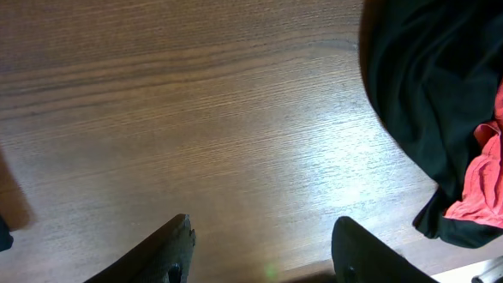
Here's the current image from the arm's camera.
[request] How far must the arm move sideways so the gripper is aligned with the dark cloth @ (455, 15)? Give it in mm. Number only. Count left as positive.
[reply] -164
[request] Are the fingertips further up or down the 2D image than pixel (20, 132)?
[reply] down
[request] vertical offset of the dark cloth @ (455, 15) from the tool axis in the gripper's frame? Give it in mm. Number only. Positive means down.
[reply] -61
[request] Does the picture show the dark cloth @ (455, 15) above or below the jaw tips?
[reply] above
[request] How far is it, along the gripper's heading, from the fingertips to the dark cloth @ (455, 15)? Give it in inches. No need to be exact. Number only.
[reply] 7
